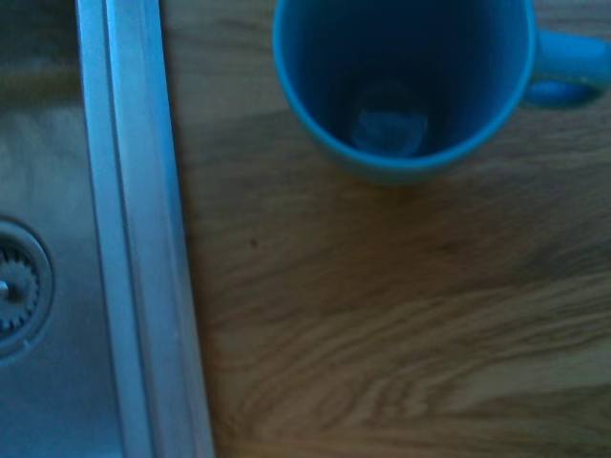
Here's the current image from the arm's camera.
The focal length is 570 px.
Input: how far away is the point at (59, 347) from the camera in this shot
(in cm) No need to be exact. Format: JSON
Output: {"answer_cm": 29}
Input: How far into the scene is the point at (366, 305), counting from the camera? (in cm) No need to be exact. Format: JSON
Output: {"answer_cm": 28}
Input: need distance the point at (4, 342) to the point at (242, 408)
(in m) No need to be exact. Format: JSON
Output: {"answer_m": 0.12}
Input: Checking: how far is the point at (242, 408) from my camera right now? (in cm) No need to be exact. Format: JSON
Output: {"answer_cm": 28}
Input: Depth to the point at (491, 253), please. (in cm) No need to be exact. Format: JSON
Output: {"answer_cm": 28}
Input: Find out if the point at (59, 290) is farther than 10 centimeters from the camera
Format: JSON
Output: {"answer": true}
